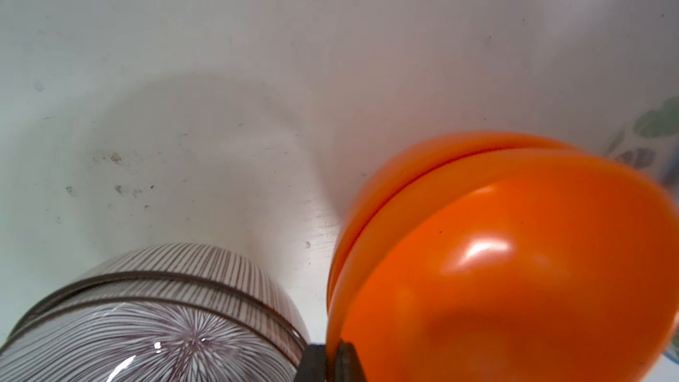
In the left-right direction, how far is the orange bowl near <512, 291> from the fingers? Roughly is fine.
7 centimeters right
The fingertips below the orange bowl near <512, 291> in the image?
yes
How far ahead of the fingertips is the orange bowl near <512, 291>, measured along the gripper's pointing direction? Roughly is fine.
4 centimeters
